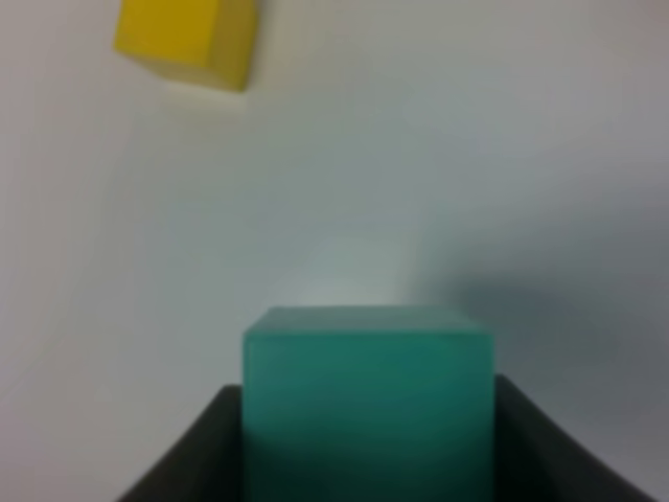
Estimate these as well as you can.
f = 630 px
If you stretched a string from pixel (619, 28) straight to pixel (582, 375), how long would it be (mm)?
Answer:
130 millimeters.
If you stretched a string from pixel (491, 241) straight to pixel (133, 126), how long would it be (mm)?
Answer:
171 millimeters.
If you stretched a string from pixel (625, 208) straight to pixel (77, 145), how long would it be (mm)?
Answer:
241 millimeters.
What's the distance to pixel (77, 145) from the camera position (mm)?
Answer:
301 millimeters.
